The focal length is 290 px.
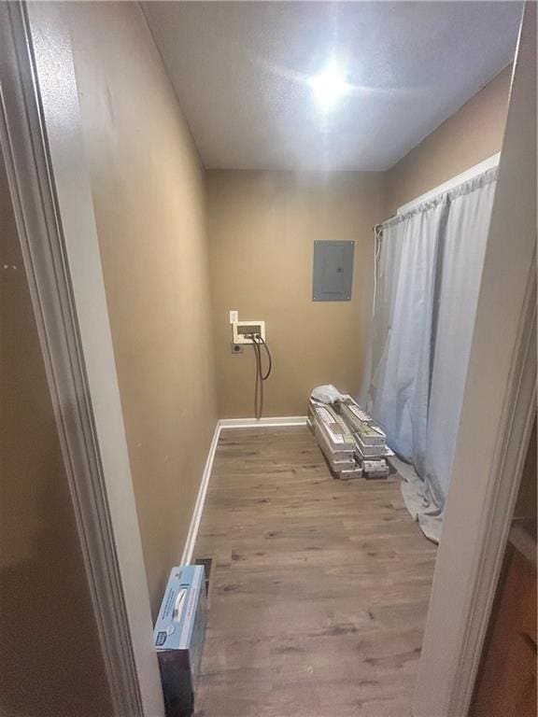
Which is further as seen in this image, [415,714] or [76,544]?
[415,714]

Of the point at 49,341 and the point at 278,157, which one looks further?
the point at 278,157

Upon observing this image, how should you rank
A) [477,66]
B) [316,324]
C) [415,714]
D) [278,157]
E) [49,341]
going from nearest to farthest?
[49,341]
[415,714]
[477,66]
[278,157]
[316,324]

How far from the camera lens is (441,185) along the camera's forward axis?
1.91 m

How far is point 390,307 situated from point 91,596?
2.48 meters

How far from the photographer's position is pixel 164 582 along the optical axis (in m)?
1.18

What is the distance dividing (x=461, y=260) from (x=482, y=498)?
1428 millimetres

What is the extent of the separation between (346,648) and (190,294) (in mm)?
1867

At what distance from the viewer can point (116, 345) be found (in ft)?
2.71

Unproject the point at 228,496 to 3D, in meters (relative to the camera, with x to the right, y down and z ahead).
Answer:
(-0.28, 0.95, 2.02)

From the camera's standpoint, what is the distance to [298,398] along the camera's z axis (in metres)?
3.07

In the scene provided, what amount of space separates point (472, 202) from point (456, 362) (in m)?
0.86

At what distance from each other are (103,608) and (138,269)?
37.4 inches

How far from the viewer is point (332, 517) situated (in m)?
1.83

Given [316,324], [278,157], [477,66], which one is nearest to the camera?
[477,66]

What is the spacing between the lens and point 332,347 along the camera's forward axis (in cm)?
297

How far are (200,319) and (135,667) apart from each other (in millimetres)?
1807

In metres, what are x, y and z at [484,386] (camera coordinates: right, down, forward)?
(0.47, 0.06, 0.64)

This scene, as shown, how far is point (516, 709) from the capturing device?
0.64m

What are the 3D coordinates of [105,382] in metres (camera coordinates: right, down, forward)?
(-0.35, 0.05, 0.63)

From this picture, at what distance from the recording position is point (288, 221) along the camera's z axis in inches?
105

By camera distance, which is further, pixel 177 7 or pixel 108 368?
pixel 177 7

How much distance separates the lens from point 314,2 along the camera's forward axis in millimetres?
1036
